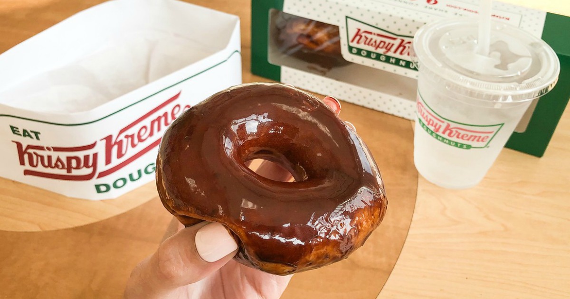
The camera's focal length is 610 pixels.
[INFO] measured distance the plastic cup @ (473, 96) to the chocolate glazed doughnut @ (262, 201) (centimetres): 16.2
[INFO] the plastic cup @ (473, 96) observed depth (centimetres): 35.0
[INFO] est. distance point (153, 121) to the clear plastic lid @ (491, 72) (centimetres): 20.5
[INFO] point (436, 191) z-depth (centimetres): 40.7
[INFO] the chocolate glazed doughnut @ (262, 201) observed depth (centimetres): 25.1
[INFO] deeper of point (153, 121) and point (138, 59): point (138, 59)
